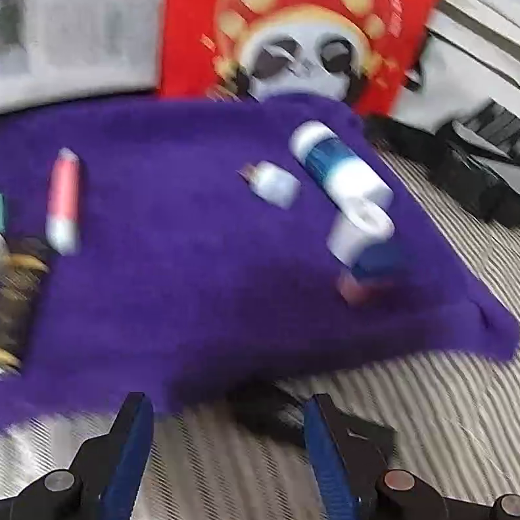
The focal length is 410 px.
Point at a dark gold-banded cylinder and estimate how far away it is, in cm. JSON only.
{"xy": [9, 307], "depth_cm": 17.4}
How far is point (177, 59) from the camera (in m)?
0.255
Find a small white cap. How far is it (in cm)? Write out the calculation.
Location: (274, 183)
Endpoints: (247, 167), (295, 199)
Size in the image = √((295 − 247)² + (199 − 167)²) = 58 px
Physical size ≈ 3.8 cm
Distance from the camera = focal length × physical size / size in the image = 410 × 3.8 / 58 = 26.9 cm
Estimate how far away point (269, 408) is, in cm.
16.7
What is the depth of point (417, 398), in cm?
19.4
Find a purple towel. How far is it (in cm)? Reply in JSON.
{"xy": [169, 265], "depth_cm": 21.7}
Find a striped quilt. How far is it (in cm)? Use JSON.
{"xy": [465, 436], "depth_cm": 18.5}
